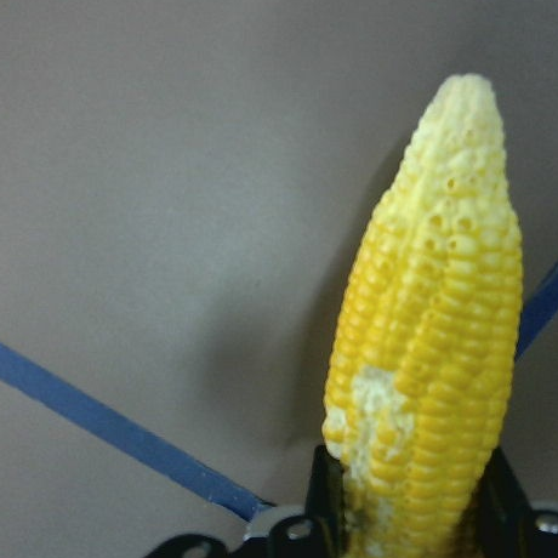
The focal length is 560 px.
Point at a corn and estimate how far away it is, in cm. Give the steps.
Location: (416, 392)
Endpoints: (342, 308), (516, 337)
Size in pixels = √((516 − 342)² + (337 − 308)²) = 176 px
True size ≈ 4.1 cm
Distance = focal length × true size / size in pixels = 560 × 4.1 / 176 = 13.0 cm
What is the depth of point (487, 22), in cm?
15.1
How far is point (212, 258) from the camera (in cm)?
16.0
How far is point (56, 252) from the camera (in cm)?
15.6
